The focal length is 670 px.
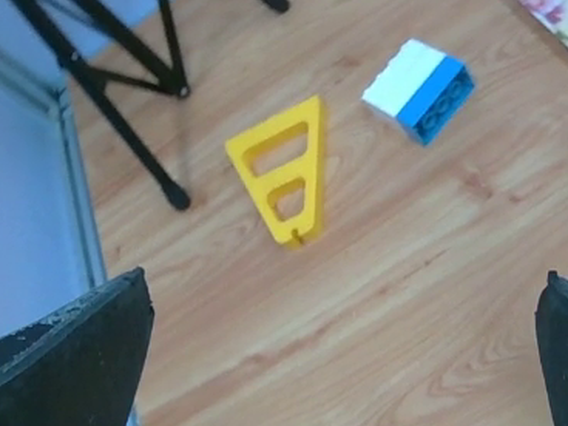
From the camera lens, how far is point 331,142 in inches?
22.23

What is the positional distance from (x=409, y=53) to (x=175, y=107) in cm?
26.4

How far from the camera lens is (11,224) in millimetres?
655

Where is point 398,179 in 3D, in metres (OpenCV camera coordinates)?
(0.090, -0.026, 0.516)

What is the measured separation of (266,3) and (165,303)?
0.987 feet

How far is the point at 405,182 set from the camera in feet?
1.679

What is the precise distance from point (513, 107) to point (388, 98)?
0.313 ft

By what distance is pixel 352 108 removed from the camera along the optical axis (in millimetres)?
568

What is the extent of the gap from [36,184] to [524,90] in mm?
502

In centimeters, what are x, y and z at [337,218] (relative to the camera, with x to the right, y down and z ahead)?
(4.3, 0.4, 52.9)

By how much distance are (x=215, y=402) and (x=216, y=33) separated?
0.380 m

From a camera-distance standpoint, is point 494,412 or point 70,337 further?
point 494,412

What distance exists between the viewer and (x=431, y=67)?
0.505 meters

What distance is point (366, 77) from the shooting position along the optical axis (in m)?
0.575

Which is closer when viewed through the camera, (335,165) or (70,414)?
(70,414)

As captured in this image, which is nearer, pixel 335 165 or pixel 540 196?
pixel 540 196

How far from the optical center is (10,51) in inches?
31.21

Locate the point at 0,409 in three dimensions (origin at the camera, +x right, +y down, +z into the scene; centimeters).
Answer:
(-3.5, 2.5, 8.8)

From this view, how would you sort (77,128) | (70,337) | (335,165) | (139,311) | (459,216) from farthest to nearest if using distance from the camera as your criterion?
(77,128) → (335,165) → (459,216) → (139,311) → (70,337)

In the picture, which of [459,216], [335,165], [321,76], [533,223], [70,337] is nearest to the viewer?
[70,337]

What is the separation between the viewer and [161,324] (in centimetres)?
57.3

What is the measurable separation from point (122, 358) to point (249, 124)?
503 millimetres

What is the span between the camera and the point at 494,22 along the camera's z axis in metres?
0.533
